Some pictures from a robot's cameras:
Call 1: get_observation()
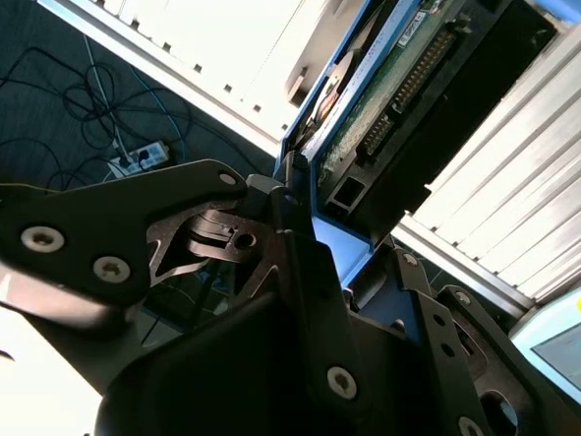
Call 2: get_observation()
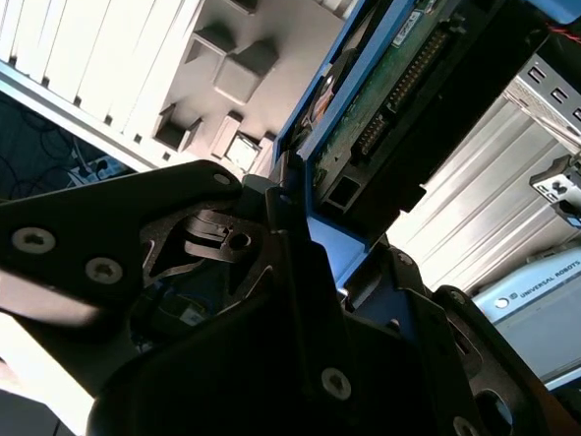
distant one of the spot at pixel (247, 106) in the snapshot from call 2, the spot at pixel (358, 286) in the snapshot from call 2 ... The spot at pixel (247, 106) in the snapshot from call 2.
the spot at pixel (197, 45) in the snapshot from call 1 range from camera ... 431 mm.
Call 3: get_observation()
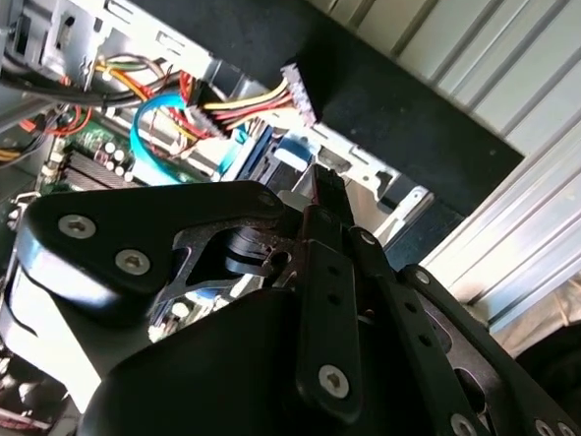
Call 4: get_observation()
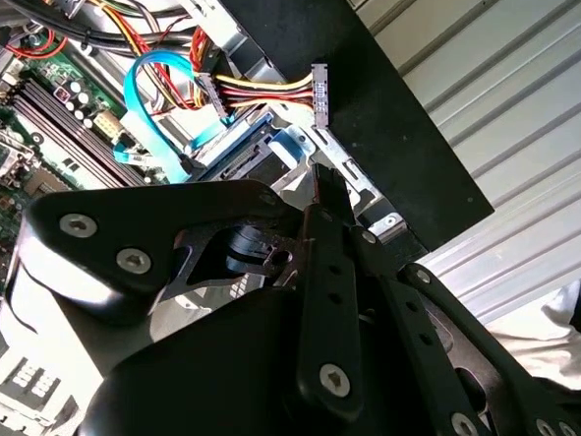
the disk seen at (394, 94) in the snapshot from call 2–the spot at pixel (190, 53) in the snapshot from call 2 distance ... 321 mm.
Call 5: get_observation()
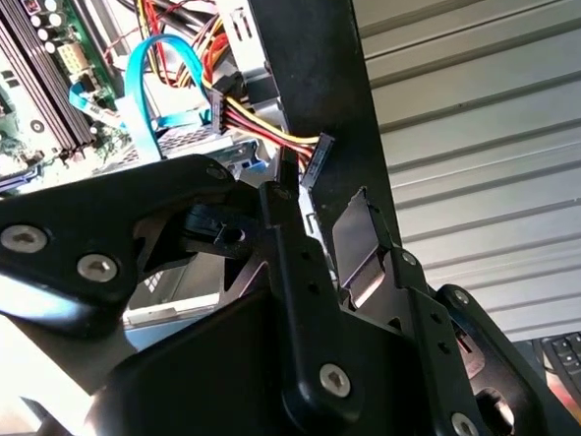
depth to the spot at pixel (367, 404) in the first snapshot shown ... 67 mm.
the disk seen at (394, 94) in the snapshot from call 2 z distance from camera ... 115 mm.
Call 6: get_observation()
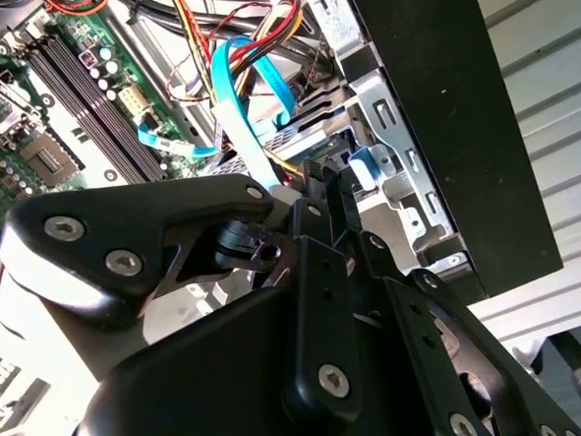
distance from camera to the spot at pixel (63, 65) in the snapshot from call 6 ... 289 mm.
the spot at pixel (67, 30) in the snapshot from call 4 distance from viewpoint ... 252 mm.
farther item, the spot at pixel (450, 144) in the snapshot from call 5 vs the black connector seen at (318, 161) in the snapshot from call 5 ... The spot at pixel (450, 144) in the snapshot from call 5.
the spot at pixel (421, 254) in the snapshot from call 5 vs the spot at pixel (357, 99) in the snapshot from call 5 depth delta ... 246 mm.
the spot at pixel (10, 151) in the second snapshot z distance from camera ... 1420 mm.
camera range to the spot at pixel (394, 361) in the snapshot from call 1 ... 87 mm.
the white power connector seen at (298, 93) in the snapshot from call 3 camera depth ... 139 mm.
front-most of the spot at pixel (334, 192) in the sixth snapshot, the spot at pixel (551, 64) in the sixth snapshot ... The spot at pixel (334, 192) in the sixth snapshot.
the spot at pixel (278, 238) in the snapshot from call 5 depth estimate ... 92 mm.
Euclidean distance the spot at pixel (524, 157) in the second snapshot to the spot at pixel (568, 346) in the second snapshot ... 299 mm.
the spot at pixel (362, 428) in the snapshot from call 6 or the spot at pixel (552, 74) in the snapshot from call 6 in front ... The spot at pixel (362, 428) in the snapshot from call 6.
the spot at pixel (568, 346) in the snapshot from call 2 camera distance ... 543 mm.
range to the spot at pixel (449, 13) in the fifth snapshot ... 287 mm.
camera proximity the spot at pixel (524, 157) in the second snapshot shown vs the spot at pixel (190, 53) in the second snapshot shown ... The spot at pixel (190, 53) in the second snapshot shown.
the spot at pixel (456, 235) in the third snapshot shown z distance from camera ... 392 mm.
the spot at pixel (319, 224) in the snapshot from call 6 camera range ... 117 mm.
